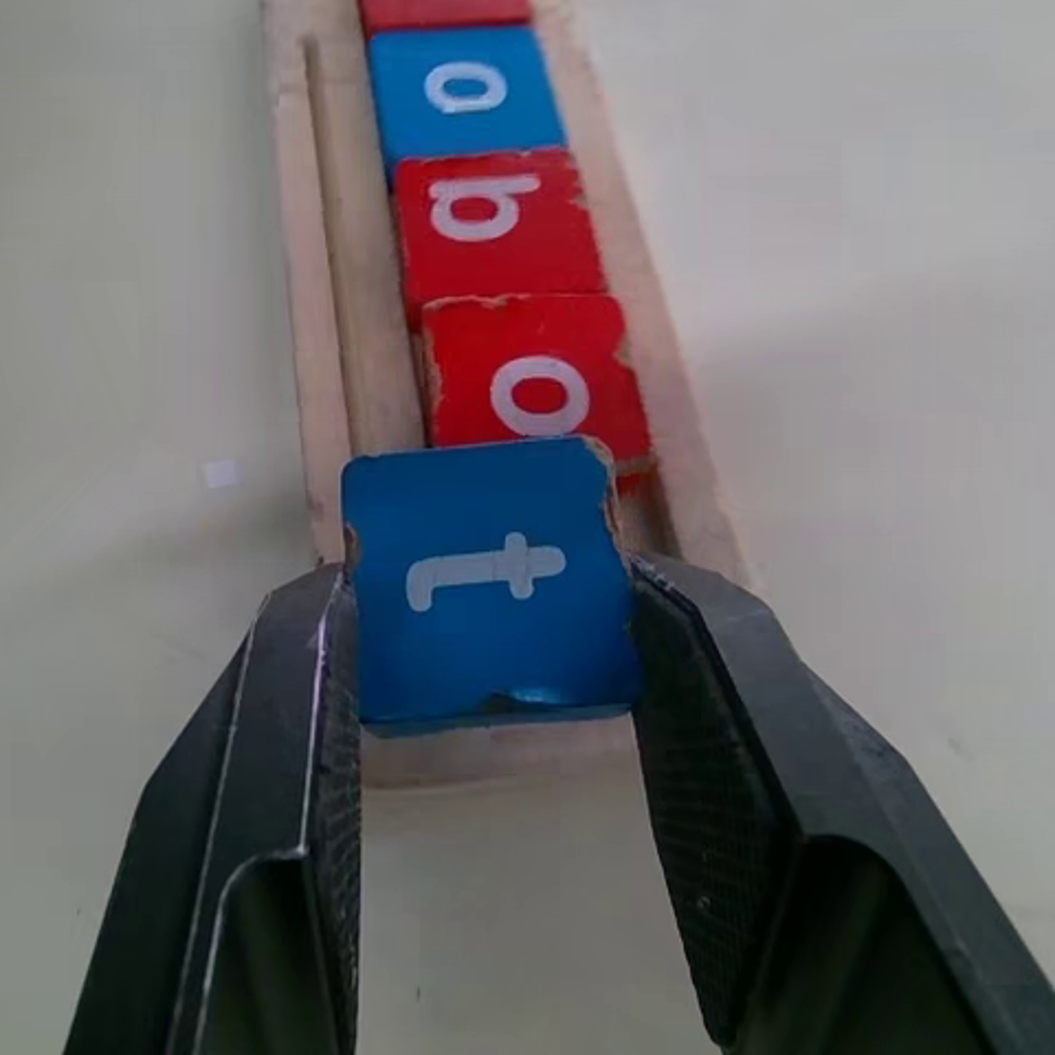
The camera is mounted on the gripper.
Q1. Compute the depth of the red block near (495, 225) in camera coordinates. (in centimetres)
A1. 14.4 centimetres.

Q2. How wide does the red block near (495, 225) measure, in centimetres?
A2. 3.3 centimetres.

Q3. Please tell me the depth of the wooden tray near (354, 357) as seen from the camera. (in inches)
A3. 5.6 inches.

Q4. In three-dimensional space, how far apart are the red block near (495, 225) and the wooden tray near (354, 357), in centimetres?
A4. 3.3 centimetres.

